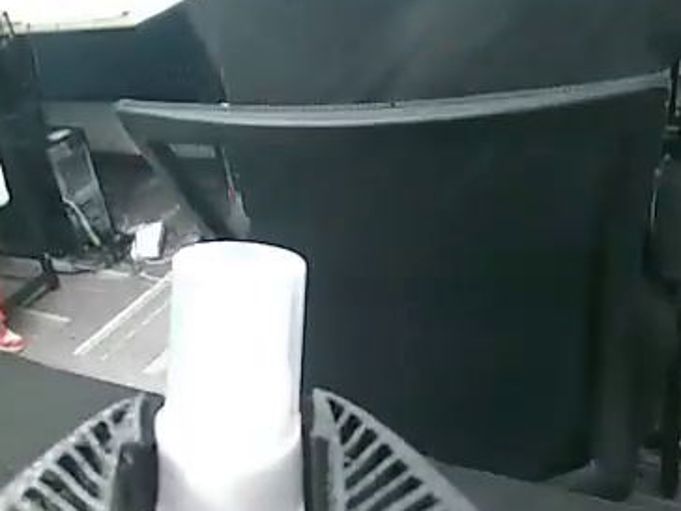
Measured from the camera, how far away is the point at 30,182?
2077 mm

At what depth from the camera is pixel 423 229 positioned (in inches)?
25.34

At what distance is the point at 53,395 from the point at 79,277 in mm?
1574

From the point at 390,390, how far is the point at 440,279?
5.15 inches

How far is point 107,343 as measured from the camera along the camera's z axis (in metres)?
1.88

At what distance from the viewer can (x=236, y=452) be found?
11.8 cm

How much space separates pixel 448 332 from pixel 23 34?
1.60 meters

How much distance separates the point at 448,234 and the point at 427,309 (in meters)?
0.08

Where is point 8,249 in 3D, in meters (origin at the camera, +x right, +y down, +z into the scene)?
(-0.885, -0.015, 2.201)

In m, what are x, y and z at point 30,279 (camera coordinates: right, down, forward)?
(-0.780, 0.061, 2.084)

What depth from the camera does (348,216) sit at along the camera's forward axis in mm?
652

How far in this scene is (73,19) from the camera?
1841mm

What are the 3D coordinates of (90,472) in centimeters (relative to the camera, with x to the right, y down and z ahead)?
(-3.2, 2.8, 10.6)

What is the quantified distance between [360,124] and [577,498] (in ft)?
0.91

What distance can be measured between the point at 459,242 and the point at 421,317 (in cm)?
8.7

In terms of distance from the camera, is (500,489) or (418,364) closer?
(500,489)

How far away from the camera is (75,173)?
2140mm

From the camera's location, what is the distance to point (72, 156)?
212.3cm

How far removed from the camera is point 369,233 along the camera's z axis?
0.66 m
